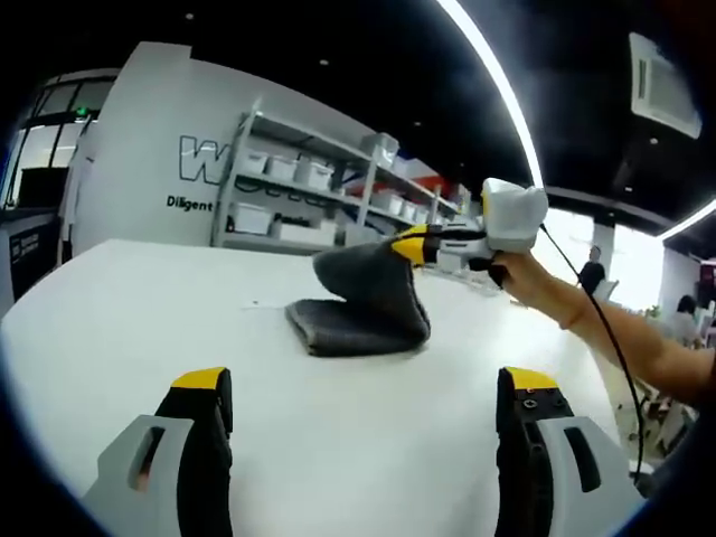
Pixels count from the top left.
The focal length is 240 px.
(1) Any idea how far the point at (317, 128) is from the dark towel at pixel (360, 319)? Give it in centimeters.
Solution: Roughly 303.0 cm
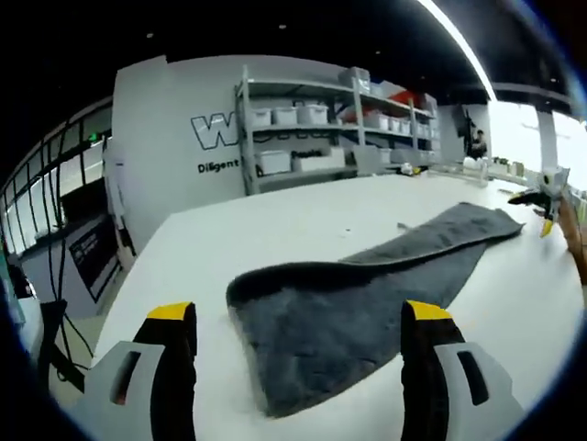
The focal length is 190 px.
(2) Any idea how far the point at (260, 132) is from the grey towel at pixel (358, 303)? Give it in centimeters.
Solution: Roughly 259.9 cm
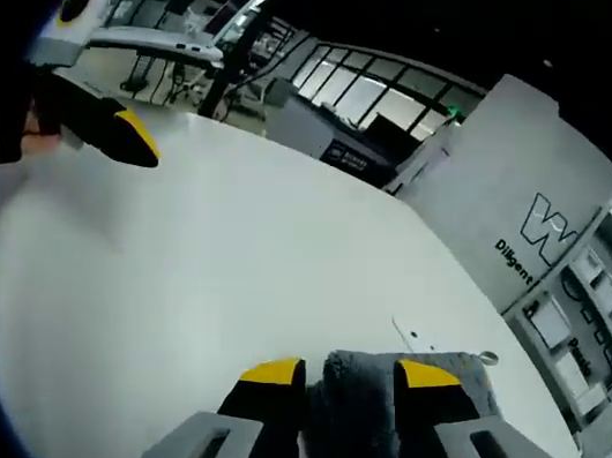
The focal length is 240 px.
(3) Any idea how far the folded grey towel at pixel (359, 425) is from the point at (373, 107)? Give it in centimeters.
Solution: Roughly 451.5 cm
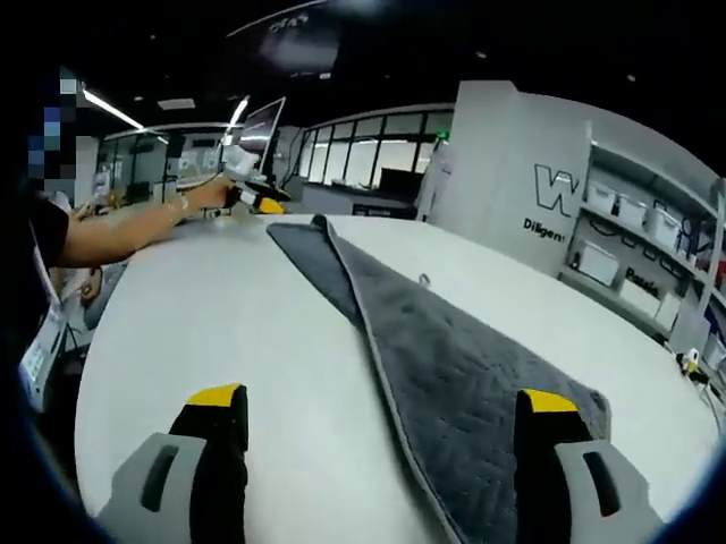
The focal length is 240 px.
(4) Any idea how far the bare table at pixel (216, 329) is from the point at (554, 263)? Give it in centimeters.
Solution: Roughly 269.8 cm
